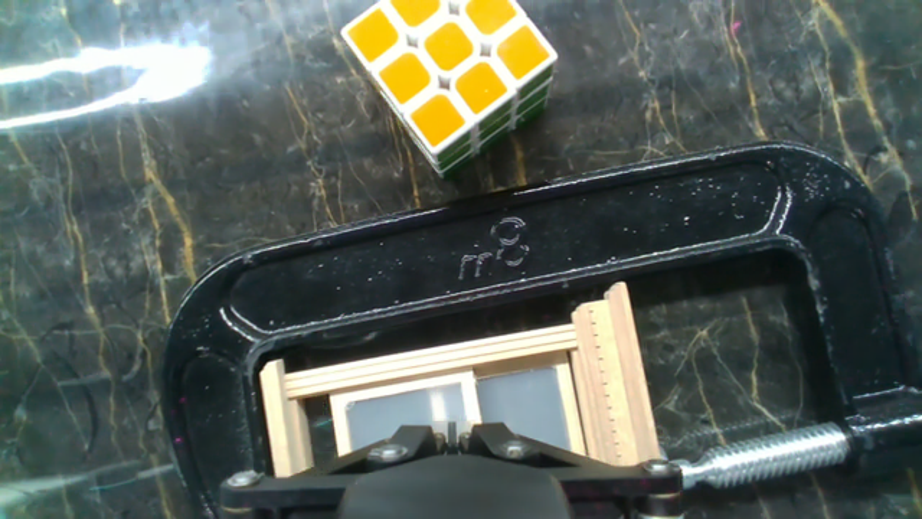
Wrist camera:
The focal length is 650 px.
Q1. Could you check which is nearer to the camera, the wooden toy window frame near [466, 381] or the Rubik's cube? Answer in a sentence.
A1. Weighing the wooden toy window frame near [466, 381] against the Rubik's cube for camera distance, the nearer is the Rubik's cube.

